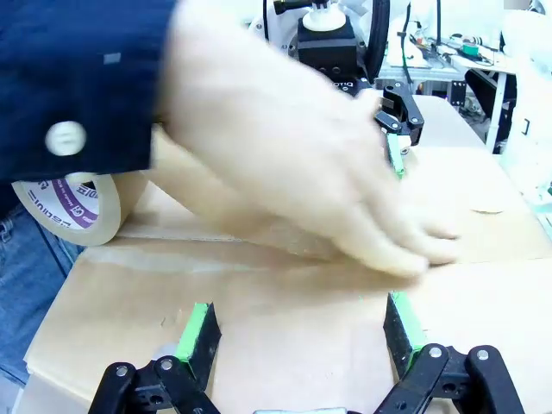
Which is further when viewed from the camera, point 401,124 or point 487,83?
point 487,83

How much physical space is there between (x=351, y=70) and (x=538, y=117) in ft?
1.547

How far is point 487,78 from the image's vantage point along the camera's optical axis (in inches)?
59.70

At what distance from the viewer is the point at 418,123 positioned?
22.6cm

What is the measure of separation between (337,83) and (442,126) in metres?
0.361

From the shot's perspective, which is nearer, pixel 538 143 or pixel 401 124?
pixel 401 124

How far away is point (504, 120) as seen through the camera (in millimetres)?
1555

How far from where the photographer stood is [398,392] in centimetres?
7.7

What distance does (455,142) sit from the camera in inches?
18.54

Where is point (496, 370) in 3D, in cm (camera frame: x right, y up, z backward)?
(6.9, -5.0, -7.2)

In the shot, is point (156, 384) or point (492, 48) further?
point (492, 48)

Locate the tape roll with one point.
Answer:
(72, 207)

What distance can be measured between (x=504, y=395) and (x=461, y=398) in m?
0.018

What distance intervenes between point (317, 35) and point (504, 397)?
0.912 ft

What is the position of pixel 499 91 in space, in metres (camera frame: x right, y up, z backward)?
(1.220, 0.653, -1.305)

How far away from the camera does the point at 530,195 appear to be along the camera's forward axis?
1.651ft

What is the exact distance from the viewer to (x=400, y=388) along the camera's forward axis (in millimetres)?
77

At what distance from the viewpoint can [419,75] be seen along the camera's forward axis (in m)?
1.352
